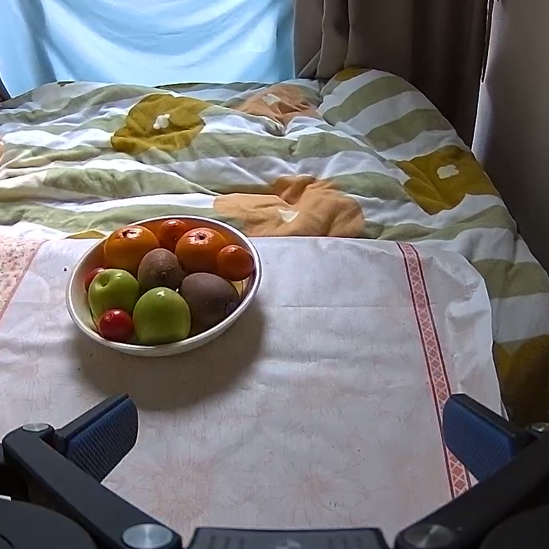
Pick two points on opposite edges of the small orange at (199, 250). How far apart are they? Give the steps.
Physical size ≈ 4.5 cm
Opposite edges: (177, 241), (216, 258)
Apparent size = sqrt((216 - 177)^2 + (258 - 241)^2) = 43 px
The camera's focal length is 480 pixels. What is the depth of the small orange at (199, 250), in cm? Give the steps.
Distance from the camera = focal length * physical size / apparent size = 480 * 4.5 / 43 = 50.2 cm
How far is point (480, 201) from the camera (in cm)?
87.5
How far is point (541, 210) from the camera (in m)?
1.096
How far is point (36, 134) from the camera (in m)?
1.146
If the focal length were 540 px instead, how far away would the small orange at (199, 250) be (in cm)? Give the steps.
Distance from the camera = focal length * physical size / apparent size = 540 * 4.5 / 43 = 56.5 cm
